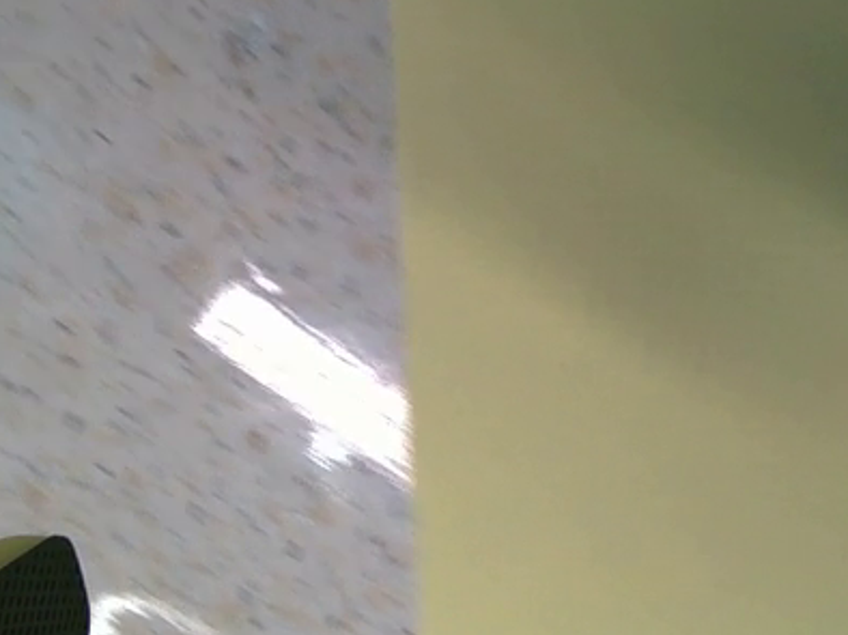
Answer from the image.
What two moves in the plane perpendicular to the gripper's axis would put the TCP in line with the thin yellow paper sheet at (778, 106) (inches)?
1.8 in right and 1.4 in up

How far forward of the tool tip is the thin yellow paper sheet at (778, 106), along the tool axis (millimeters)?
63 mm

